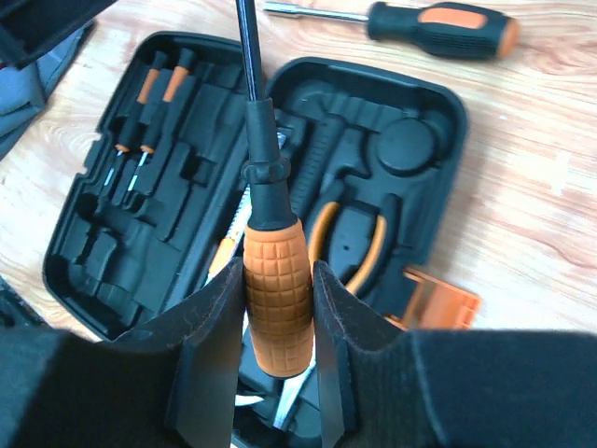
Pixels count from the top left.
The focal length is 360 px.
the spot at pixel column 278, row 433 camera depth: 231 mm
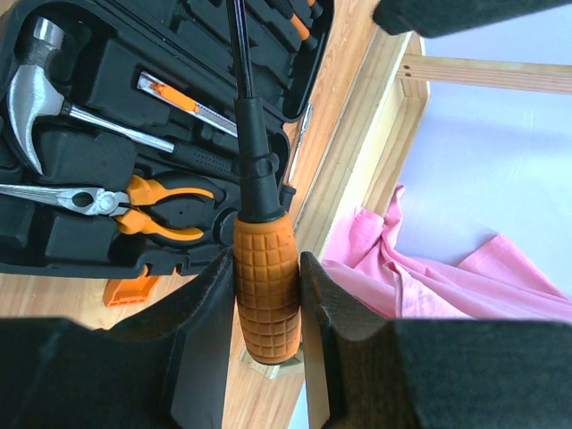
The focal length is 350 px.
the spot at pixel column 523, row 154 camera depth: 630 mm
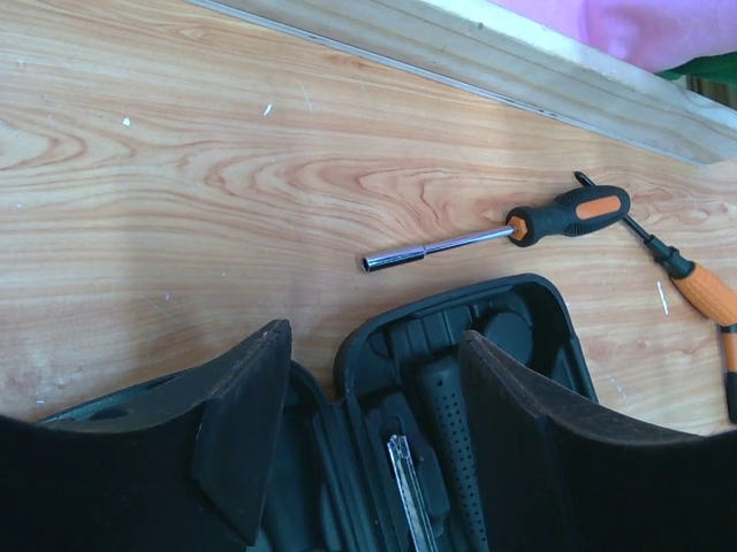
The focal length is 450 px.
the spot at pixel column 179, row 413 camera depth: 72 mm
